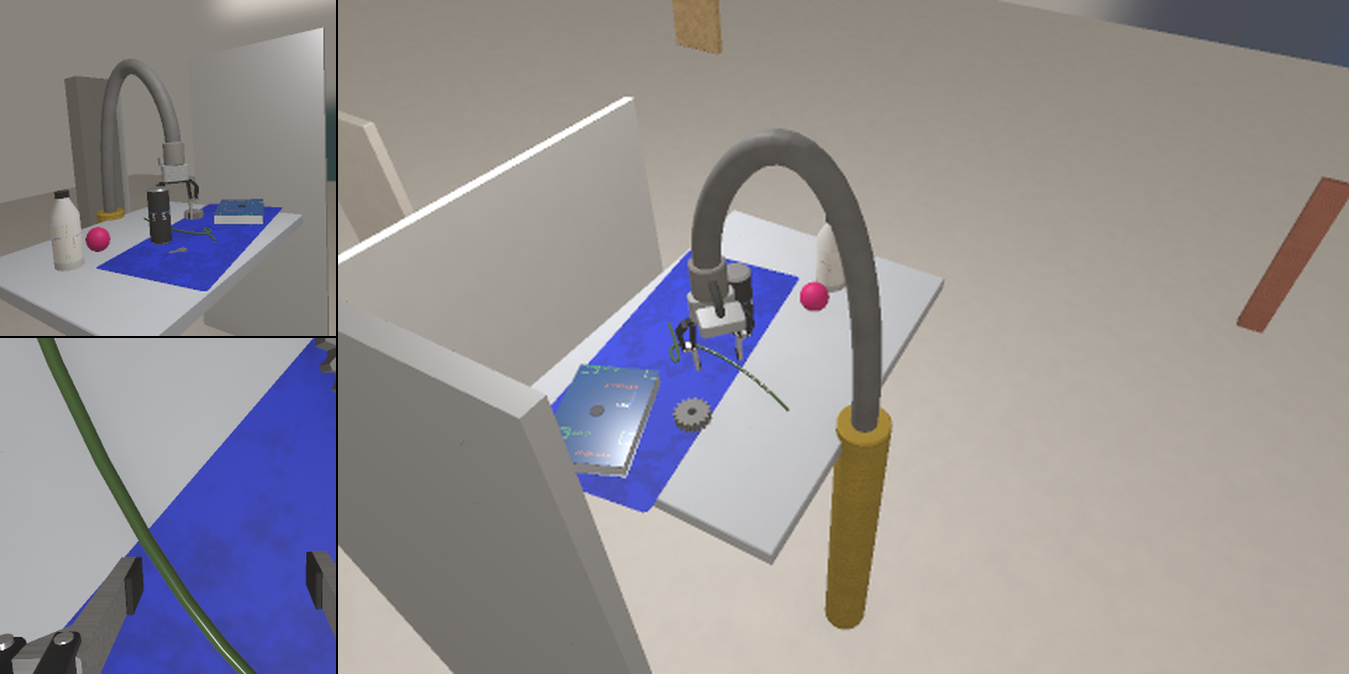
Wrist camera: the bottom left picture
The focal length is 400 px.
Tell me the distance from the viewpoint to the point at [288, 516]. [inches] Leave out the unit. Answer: 6.7
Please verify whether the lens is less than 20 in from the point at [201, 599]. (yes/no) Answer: Yes.
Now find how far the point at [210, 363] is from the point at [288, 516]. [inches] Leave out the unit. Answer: 2.9
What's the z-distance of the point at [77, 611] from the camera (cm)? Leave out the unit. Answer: 19.7
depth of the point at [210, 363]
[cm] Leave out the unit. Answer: 15.6
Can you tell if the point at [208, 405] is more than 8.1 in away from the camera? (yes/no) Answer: No.
